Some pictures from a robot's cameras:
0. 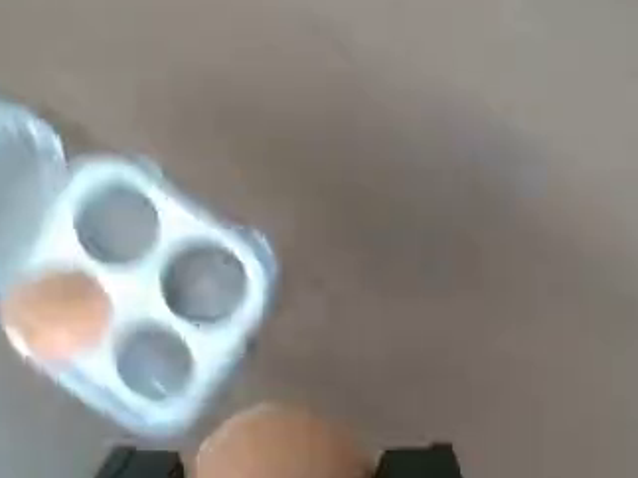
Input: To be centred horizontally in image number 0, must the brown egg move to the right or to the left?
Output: Right
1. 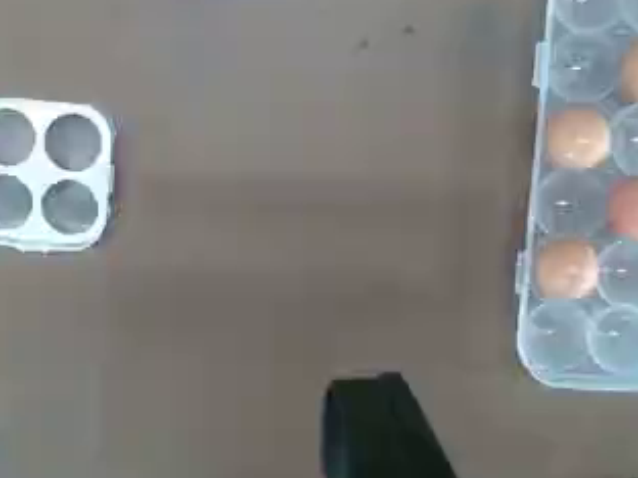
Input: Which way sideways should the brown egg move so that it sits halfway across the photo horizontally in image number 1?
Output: Left
